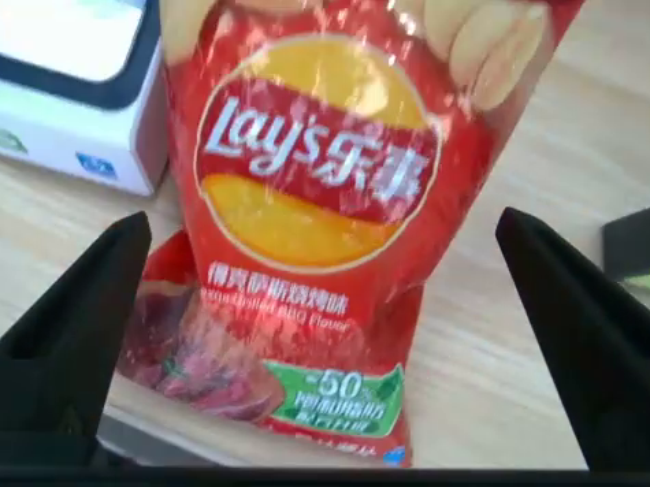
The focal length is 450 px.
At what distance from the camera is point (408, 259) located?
0.504 ft

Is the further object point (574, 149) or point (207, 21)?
point (574, 149)

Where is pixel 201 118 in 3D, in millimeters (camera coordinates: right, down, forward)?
(-41, -42, 149)

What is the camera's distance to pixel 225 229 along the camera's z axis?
0.14m

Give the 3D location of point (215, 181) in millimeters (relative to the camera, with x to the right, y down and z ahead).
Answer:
(-36, -20, 146)

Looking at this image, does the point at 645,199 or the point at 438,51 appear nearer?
the point at 438,51

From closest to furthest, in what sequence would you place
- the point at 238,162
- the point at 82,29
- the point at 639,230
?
the point at 238,162 < the point at 82,29 < the point at 639,230

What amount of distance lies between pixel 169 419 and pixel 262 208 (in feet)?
0.44

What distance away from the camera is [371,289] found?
0.493 feet

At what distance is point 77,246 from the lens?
22.5 centimetres

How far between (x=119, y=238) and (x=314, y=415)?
0.327 ft

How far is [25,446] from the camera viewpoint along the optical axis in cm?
5.8

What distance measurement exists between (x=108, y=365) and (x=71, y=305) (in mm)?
16

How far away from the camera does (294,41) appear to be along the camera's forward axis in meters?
0.15

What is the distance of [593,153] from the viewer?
0.28m

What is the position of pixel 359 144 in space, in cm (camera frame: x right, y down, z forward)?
(1.1, -3.2, 14.6)

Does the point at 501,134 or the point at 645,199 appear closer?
the point at 501,134

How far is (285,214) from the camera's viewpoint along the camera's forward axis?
14.4 cm

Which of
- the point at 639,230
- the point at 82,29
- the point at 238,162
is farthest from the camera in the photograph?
the point at 639,230

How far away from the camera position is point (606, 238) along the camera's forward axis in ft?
0.86

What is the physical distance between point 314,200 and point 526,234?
62 mm

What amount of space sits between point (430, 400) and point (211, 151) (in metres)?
0.17

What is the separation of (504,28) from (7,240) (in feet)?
0.80
